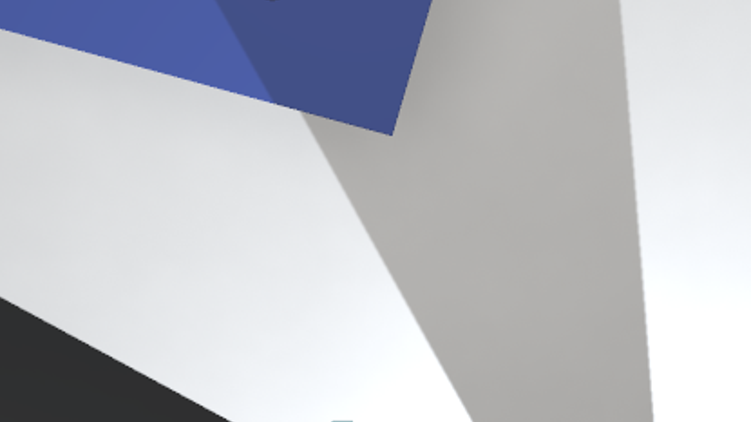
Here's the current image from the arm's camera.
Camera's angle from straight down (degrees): 22 deg
